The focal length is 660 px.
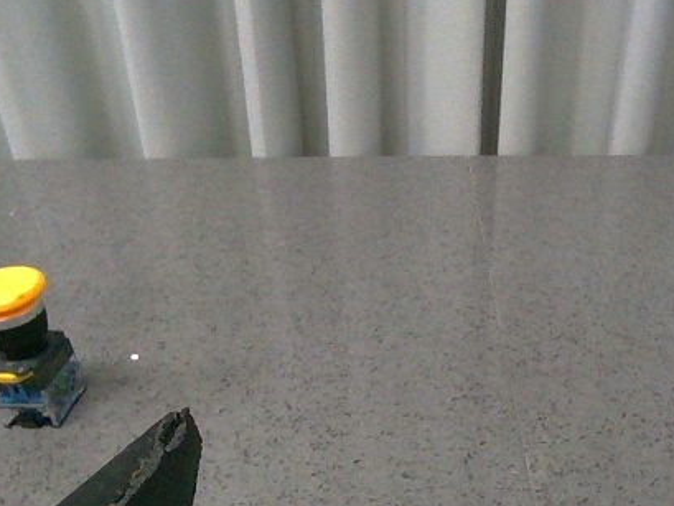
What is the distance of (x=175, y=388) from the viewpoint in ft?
1.190

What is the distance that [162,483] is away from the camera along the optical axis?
0.285ft

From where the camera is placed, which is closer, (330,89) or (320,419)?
(320,419)

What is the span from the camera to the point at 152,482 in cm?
8.3

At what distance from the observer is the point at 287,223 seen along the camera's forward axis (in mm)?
546

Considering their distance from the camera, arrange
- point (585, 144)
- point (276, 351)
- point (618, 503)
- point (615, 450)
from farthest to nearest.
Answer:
point (585, 144) → point (276, 351) → point (615, 450) → point (618, 503)

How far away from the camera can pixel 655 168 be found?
61.9 centimetres

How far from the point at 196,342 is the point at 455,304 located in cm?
16.4

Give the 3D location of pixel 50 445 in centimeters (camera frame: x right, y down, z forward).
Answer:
(-14.0, 9.5, 32.9)

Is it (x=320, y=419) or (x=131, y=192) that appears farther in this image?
(x=131, y=192)

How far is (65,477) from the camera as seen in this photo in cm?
31.1

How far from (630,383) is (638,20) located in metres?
0.407

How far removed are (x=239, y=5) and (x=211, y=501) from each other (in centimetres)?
49.2

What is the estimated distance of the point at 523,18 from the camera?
0.615 m

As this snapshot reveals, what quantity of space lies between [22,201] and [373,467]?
455 millimetres

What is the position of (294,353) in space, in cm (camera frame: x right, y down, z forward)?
(-2.4, 5.9, 38.5)

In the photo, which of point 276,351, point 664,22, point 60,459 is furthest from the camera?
point 664,22

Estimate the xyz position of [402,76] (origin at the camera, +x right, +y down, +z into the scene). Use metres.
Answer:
(0.069, -0.182, 0.682)

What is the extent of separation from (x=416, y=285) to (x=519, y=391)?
0.122m

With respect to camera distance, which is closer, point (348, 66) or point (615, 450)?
point (615, 450)

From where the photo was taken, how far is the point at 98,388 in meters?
0.367

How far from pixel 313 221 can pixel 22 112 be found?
35.7 centimetres

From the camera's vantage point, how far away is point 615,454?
0.976 feet
